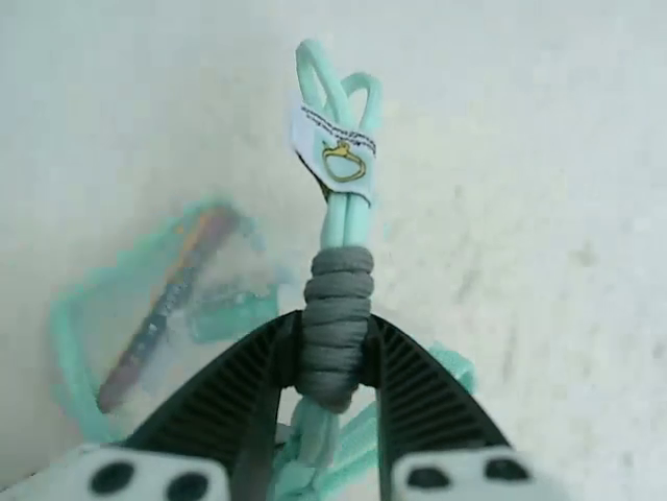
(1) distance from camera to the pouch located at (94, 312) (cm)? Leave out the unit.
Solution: 31
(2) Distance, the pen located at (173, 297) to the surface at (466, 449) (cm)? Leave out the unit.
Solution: 26
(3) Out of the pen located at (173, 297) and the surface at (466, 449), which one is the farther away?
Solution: pen located at (173, 297)
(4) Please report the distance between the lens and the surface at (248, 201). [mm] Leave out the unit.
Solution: 308
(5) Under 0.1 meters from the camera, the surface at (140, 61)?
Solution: no
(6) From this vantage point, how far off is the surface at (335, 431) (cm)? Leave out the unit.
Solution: 13
